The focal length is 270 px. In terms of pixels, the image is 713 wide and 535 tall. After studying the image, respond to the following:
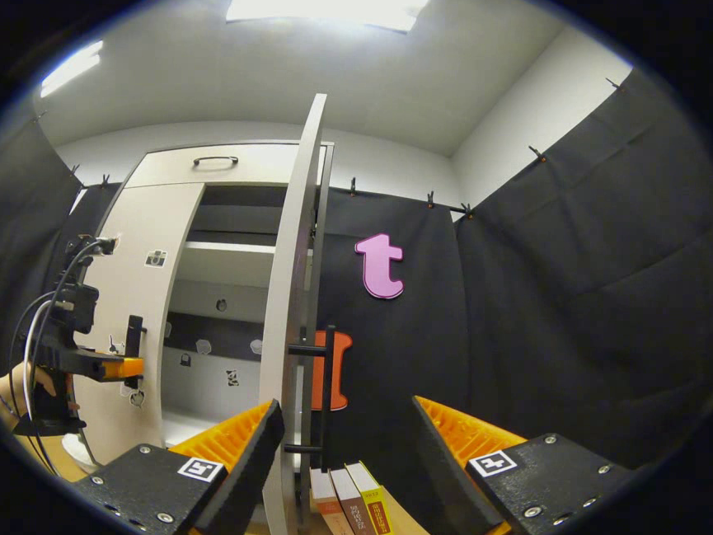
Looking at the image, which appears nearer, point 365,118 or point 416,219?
point 416,219

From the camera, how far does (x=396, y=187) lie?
5.625ft

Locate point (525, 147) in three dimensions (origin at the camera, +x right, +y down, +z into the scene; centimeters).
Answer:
(96.5, -78.4, 111.3)

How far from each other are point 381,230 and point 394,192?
0.909m

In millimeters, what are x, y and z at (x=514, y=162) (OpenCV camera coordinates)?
(932, -704, 1223)

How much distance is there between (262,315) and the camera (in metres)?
0.603

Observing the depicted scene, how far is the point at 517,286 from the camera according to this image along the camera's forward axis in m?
0.697

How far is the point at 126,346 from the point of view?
0.216 metres

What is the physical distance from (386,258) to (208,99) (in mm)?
1935

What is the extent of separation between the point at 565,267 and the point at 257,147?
78.2cm

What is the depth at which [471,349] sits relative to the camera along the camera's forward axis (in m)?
0.792

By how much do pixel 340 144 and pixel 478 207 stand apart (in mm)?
1283

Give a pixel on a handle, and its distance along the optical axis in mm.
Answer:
(216, 159), 392 mm

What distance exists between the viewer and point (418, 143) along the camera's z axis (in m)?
1.936

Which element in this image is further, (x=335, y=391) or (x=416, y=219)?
(x=416, y=219)

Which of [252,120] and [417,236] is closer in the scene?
[417,236]

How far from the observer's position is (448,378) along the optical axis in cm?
71.7

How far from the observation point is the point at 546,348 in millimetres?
524
